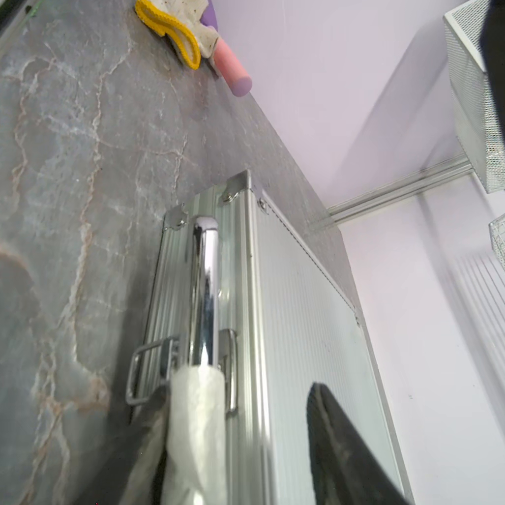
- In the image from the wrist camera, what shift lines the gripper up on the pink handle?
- Left by 11 millimetres, then up by 62 millimetres.
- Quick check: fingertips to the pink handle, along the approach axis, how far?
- 332 millimetres.
